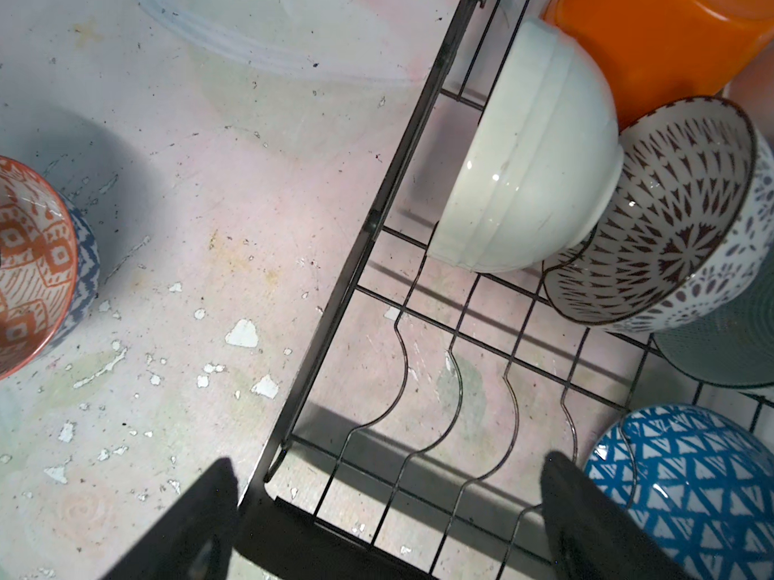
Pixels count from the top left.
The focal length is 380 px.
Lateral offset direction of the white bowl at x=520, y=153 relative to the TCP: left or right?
right

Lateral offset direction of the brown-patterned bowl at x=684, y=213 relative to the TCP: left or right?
right

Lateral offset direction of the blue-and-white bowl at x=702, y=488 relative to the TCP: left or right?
right

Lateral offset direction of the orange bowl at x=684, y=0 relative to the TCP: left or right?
right

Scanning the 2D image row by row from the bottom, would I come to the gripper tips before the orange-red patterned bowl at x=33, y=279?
yes

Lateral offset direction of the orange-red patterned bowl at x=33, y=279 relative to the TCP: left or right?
left

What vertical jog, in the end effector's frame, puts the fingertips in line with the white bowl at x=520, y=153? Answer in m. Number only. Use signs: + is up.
0.054

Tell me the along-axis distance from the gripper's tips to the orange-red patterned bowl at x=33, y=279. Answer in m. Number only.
0.134

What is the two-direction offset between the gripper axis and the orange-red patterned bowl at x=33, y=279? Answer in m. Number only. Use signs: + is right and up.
[-0.211, -0.028]

